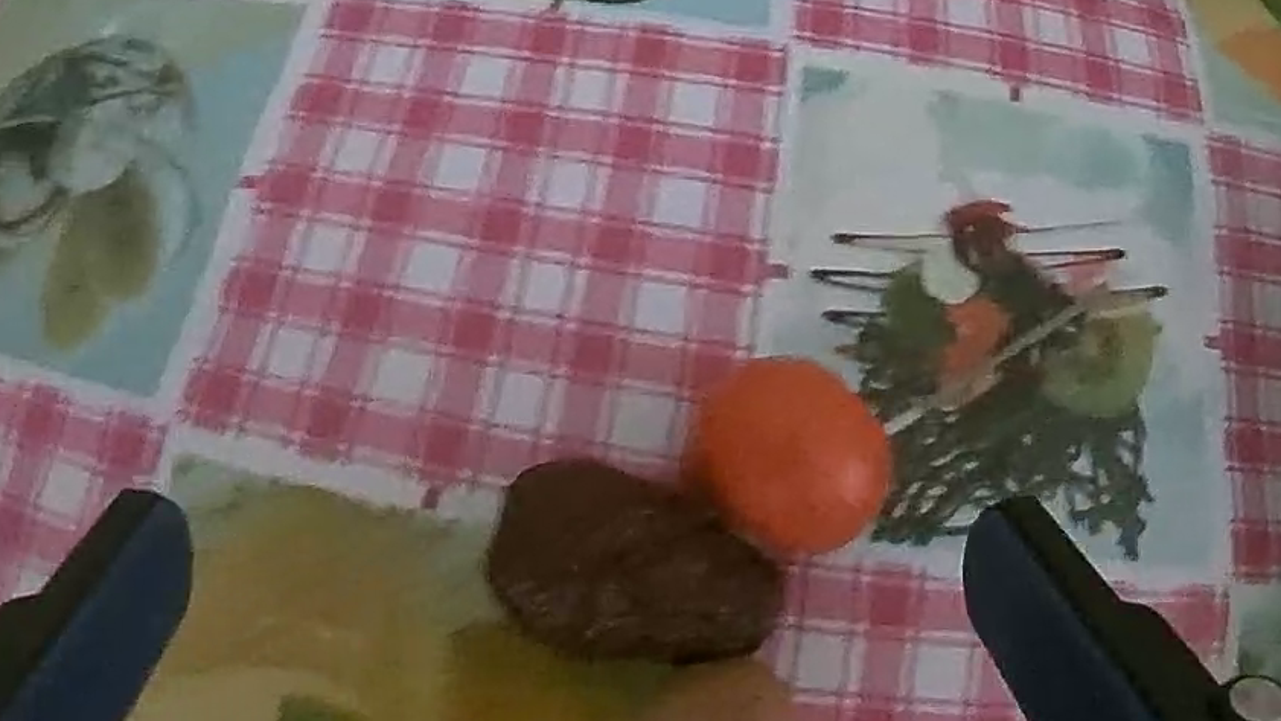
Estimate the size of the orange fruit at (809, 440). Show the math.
Real size ≈ 3.2 cm
Edge pixels: (725, 516), (858, 397)
Size in the image = √((858 − 725)² + (516 − 397)²) = 178 px
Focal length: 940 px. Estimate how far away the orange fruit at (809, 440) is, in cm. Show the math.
Depth = focal length × real size ÷ size in the image = 940 × 3.2 ÷ 178 = 16.9 cm
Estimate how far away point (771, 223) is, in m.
0.212
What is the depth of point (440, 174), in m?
0.221
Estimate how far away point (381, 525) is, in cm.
18.3
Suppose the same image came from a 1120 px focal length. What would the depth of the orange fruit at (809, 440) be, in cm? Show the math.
Depth = focal length × real size ÷ size in the image = 1120 × 3.2 ÷ 178 = 20.1 cm
